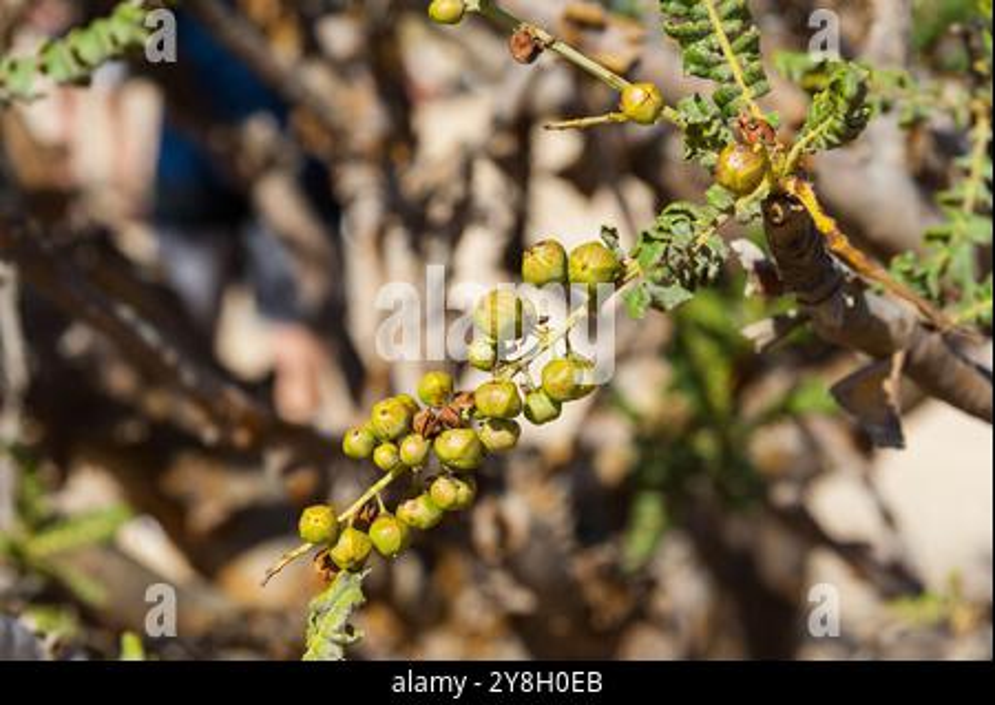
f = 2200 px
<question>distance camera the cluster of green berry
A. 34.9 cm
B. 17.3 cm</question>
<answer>A</answer>
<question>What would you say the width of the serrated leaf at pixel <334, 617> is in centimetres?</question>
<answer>0.9 cm</answer>
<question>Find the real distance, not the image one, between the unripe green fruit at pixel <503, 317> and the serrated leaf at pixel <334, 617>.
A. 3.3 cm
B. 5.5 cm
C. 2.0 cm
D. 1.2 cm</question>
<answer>B</answer>
